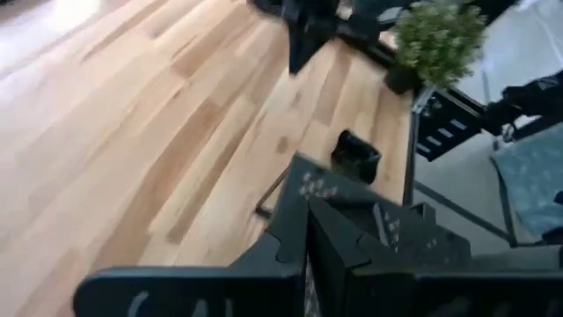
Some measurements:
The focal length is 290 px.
[request] What's the distance to the point at [325, 58] from the camera position?
[reply] About 677 millimeters.
[request] How far off is the point at [173, 25] from whoever took this picture?
[reply] About 534 millimeters.
[request] Distance of the point at [473, 55] relative to the point at [325, 58]?
[reply] About 304 millimeters.
[request] What depth does the camera see the point at [435, 34] at?
[reply] About 559 millimeters.
[request] Which sits in front relative to the camera, the point at [543, 47] or the point at [98, 261]?
[reply] The point at [98, 261].
[request] Camera-to-point at [473, 55] range?
[reply] About 568 millimeters.
[request] Tell me the distance between the camera and the point at [285, 142].
[reply] About 505 millimeters.
